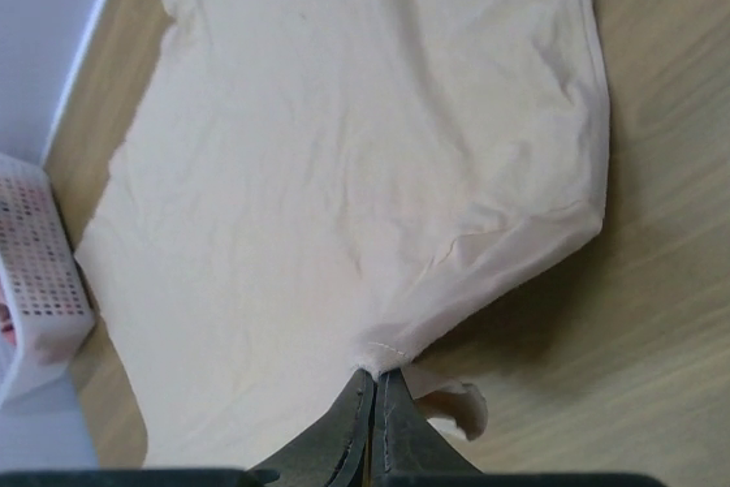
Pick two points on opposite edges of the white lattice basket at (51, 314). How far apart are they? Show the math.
True size ~ 32.3 cm
Opposite edges: (35, 167), (35, 387)
Size in pixels = 387 - 167 = 220 px
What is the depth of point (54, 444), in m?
0.81
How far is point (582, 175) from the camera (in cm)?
27.3
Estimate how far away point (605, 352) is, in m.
0.29
